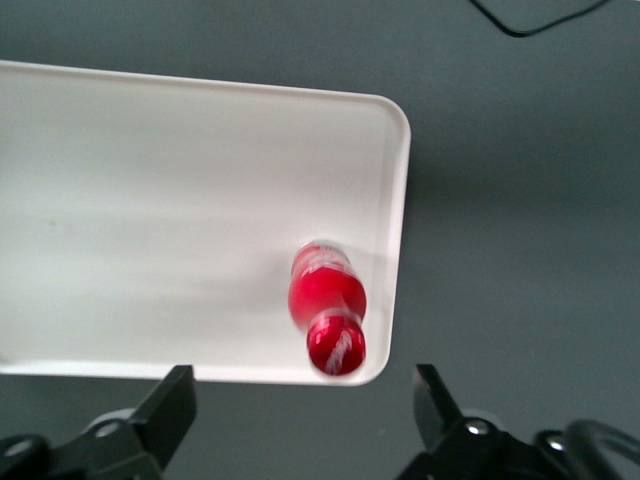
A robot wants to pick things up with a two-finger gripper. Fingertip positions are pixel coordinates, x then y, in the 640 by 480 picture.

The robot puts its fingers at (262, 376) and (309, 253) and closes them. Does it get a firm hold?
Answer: No

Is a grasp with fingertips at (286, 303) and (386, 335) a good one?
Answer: Yes

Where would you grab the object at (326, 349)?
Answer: [[284, 330], [370, 302]]

